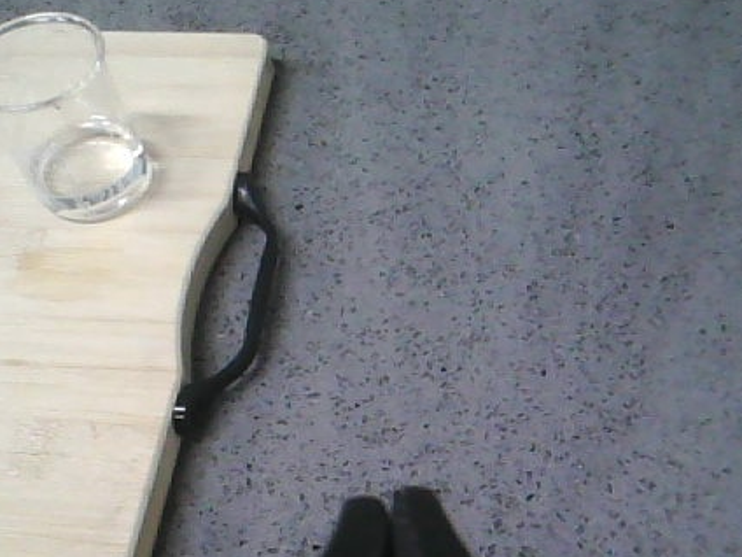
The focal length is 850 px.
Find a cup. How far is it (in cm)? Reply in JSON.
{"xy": [88, 176], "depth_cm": 31.9}
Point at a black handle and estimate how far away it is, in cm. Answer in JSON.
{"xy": [193, 403], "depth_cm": 28.6}
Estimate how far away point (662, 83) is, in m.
0.38
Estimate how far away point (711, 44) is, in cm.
39.0
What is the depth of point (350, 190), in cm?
35.4
